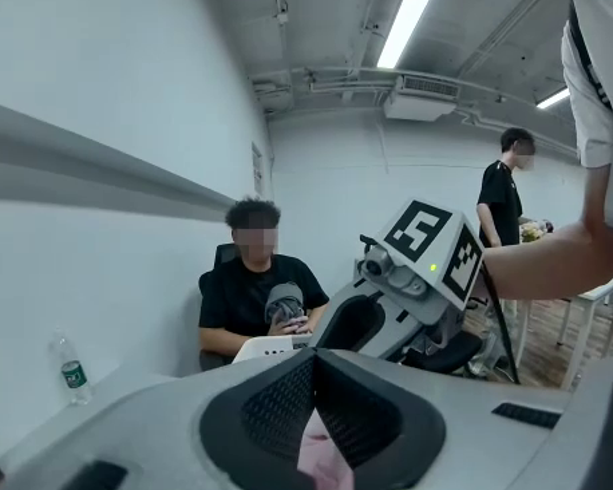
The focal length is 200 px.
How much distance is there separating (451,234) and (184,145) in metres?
1.095

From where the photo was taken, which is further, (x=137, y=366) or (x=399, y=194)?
(x=399, y=194)

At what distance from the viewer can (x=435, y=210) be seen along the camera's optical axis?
153mm

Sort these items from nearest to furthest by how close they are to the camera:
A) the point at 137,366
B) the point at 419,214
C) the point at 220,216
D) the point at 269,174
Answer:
the point at 419,214 → the point at 137,366 → the point at 220,216 → the point at 269,174

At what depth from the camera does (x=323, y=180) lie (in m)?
2.750

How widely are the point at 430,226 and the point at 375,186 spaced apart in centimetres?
284.6

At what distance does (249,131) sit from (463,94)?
2.984 m

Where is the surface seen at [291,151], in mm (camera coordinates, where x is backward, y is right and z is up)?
(-2743, -222, 1326)

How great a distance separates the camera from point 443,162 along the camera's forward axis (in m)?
2.677

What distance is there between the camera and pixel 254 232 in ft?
2.552

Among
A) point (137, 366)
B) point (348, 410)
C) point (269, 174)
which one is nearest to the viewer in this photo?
point (348, 410)

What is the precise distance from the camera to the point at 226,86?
1304mm

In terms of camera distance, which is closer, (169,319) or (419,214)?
(419,214)

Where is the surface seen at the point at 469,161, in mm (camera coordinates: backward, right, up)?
(-2654, 2651, 1407)

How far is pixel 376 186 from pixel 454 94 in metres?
1.673

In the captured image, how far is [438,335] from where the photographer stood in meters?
0.155

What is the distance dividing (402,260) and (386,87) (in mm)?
3042

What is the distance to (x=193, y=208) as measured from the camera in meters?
1.126

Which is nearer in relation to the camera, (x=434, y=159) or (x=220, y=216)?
(x=220, y=216)

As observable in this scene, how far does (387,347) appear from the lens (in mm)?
145

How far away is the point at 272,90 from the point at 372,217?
6.867 ft

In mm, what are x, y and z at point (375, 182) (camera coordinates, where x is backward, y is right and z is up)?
(-2730, 974, 893)

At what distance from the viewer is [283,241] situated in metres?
2.801
